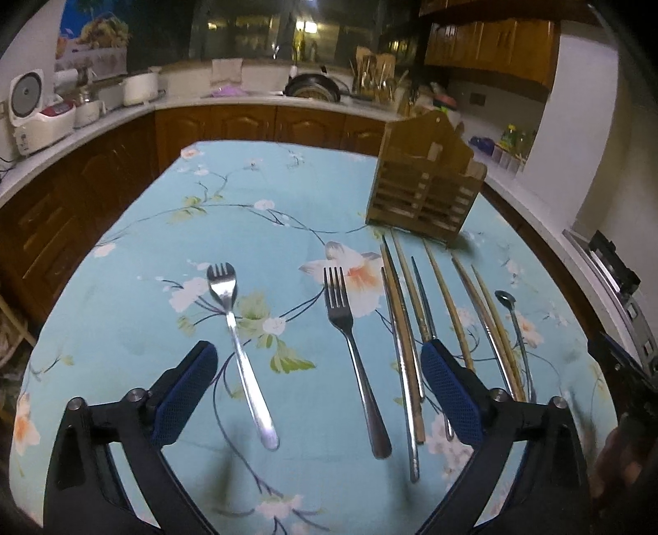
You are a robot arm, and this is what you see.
Q1. How much depth separates the spot at pixel <176, 345> from the spot at pixel <383, 106>?
A1. 121.2cm.

Q2. How much depth separates the spot at pixel <396, 440> from the spot at pixel <305, 338>?
A2. 5.8cm.

Q3. How much depth separates the spot at pixel <216, 384> from the spot at pixel <480, 126>?
A3. 103.1cm.

